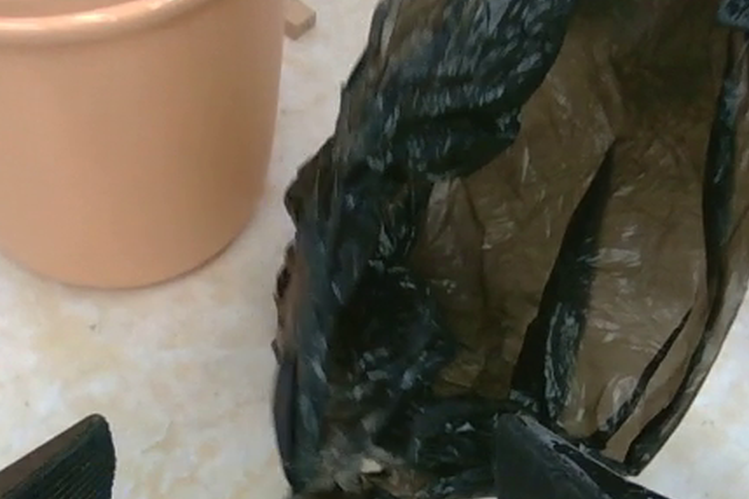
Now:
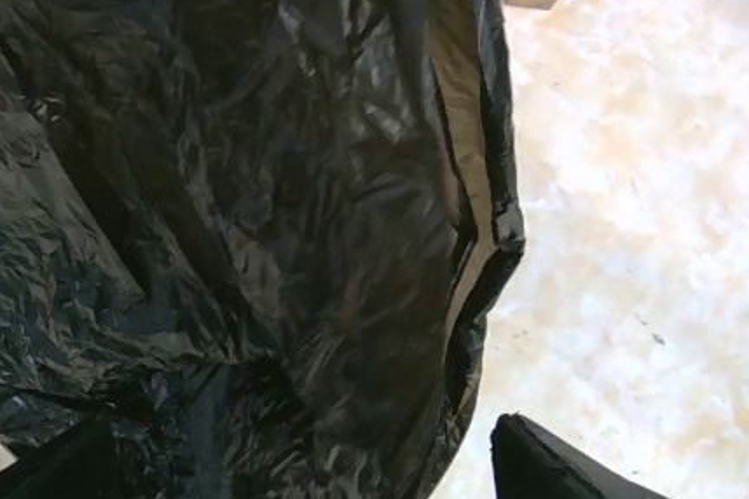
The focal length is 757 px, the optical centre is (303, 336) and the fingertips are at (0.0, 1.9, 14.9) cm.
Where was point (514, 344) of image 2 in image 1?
[701, 429]
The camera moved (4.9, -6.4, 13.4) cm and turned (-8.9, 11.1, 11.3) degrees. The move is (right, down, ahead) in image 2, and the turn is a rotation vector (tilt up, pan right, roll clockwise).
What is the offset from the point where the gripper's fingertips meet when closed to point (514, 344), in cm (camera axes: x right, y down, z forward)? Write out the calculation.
In image 1: (701, 429)
Lens distortion: small
Without the rotation = (701, 429) rotated by (8.9, -11.1, -11.3) degrees = (528, 249)
Shift in y = 249 - 344 = -95 px
Pixels from centre = 249 - 336 = -87 px
Depth = (focal length * move down - pixels from centre * move ahead) / shift = (757 * (-6.4) - (-87) * 13.4) / (-95) = (-4844.8 - (-1165.8)) / (-95) = -3679 / (-95) = 38.7 cm
Right of the camera = (x - centre x) * depth / focal length = (514 - 303) * 38.7 / 757 = 10.8 cm
Down from the camera = (y - centre y) * depth / focal length = (344 - 336) * 38.7 / 757 = 0.4 cm
From the fingertips = (right, down, depth) - fingertips = (10.8, 0.4, 38.7) - (0.0, 1.9, 14.9) = (10.8, -1.5, 23.8) cm
Between the fingers? no
